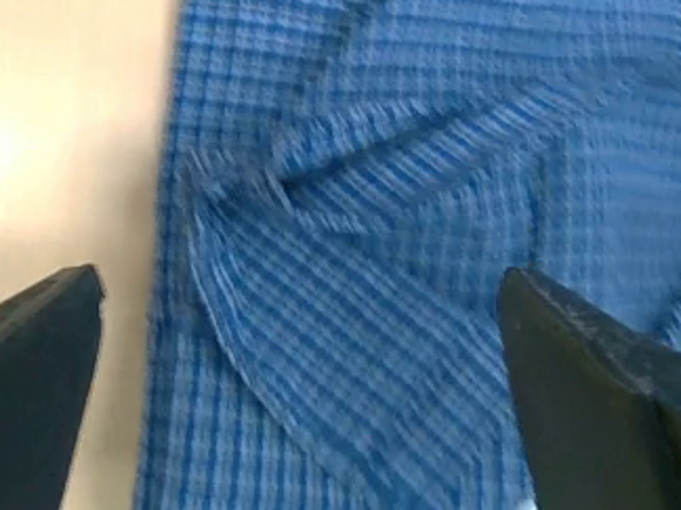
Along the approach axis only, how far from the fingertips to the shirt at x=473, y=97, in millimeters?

129 millimeters forward.

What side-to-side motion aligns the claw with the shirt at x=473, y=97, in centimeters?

5.7 centimeters right or so.

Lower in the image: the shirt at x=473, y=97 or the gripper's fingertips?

The gripper's fingertips are lower in the image.

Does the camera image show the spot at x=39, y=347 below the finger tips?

Yes.

